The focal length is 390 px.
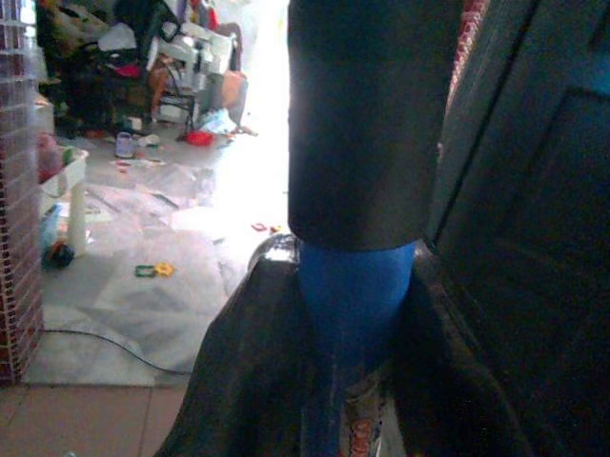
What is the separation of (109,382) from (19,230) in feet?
1.39

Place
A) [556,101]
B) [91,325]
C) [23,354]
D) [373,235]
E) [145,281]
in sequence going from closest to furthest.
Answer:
1. [373,235]
2. [556,101]
3. [23,354]
4. [91,325]
5. [145,281]

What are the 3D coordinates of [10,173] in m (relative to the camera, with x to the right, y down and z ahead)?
(-0.569, -0.093, 0.742)

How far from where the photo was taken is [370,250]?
0.06 m

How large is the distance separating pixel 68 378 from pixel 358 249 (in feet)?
3.70

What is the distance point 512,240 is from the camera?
0.86m

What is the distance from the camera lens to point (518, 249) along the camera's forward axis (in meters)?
0.86

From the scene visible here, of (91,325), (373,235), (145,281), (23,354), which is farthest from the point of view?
(145,281)

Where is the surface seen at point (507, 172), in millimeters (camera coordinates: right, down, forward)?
(439, -108, 840)

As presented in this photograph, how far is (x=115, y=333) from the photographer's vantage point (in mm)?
1107

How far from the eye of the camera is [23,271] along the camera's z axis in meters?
0.85

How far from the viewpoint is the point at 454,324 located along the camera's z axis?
0.203ft

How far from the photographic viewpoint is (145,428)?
2.868ft

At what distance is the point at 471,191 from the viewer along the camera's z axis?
0.89 metres

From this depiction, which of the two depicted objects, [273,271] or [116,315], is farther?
[116,315]

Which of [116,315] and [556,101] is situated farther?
[116,315]

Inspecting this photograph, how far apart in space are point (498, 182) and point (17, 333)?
1125 millimetres

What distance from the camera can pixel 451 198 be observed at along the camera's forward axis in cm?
91.0

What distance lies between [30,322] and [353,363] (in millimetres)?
1111

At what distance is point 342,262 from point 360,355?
2.0 cm

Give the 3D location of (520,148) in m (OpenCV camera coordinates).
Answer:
(0.454, -0.157, 0.816)

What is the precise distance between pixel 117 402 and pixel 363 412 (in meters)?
1.03
